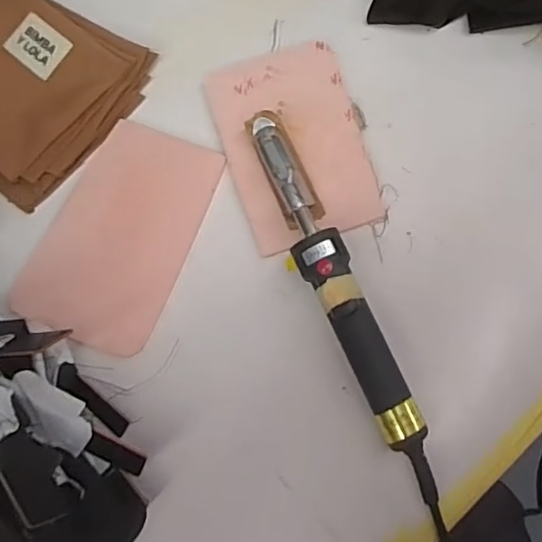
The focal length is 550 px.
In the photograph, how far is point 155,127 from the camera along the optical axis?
0.488 m

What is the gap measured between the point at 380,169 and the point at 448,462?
0.754ft

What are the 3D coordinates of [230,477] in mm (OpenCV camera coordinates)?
(-24, 144, 418)

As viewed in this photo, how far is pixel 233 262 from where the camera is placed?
0.452 meters

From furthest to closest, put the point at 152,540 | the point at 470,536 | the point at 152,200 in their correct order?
the point at 470,536 > the point at 152,200 > the point at 152,540

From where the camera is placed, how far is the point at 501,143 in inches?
17.01

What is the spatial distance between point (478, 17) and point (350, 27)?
11.7 centimetres

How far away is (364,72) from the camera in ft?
1.539

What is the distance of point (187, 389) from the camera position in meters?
0.439

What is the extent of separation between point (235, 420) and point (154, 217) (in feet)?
0.571

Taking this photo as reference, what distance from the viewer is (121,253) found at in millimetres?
467

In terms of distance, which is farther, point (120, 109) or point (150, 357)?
point (120, 109)

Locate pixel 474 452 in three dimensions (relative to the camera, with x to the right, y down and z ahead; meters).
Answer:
(0.148, 0.129, 0.391)

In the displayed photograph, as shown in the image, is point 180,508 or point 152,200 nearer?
point 180,508

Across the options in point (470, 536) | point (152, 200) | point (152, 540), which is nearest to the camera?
point (152, 540)

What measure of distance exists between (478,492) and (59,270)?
14.15 inches

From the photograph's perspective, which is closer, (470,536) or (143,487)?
(143,487)

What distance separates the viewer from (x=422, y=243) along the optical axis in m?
0.430

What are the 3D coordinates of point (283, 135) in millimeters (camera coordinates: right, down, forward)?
(13, -112, 447)

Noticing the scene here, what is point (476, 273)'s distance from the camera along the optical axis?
1.380 feet

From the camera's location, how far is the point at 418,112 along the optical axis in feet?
1.491

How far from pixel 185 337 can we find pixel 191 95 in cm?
20.9

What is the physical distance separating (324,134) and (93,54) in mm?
221
